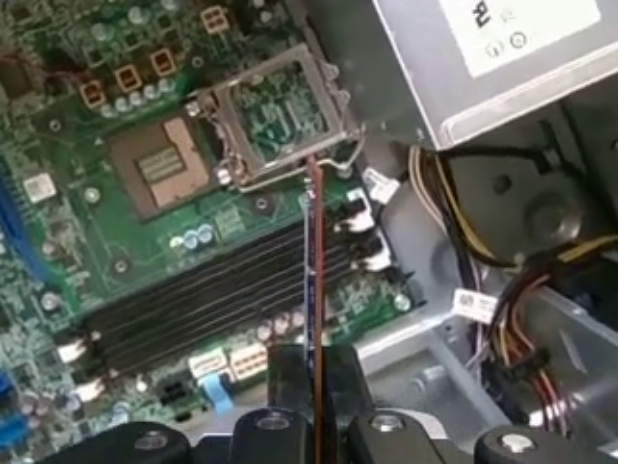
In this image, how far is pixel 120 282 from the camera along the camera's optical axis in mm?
369

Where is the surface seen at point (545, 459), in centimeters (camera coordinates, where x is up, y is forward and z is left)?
(-3.1, 10.9, -3.2)

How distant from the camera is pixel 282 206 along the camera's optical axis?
1.213ft

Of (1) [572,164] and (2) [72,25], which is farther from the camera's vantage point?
(1) [572,164]

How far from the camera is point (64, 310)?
0.369 meters

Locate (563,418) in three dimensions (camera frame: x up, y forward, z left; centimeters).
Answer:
(-9.0, 38.6, -12.3)

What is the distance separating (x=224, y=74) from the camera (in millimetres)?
356

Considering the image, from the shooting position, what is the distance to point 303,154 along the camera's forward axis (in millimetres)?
348

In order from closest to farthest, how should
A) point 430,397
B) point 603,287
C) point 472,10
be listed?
point 472,10 → point 603,287 → point 430,397

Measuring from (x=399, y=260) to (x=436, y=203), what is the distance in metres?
0.035

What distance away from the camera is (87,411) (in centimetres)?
37.8

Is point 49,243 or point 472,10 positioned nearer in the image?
point 472,10

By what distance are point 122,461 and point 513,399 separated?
0.325m

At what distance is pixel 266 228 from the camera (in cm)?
36.9

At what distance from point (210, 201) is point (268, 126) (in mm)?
46

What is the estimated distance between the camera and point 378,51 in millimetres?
243

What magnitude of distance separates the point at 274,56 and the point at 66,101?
10.2 centimetres
